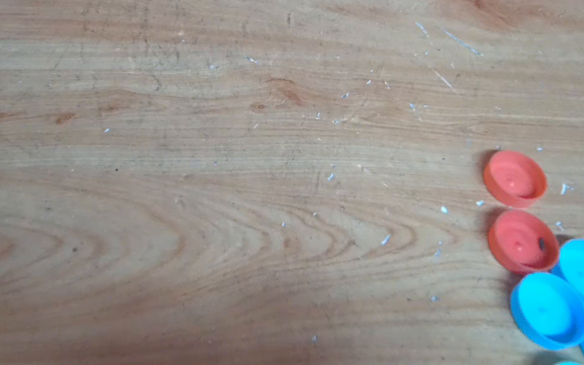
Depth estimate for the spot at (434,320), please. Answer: around 16.6 cm
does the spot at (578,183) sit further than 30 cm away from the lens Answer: no
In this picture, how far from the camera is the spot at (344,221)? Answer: around 18.5 cm
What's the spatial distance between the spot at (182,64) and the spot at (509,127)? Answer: around 18.1 cm
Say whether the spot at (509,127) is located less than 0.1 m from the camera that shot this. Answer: no
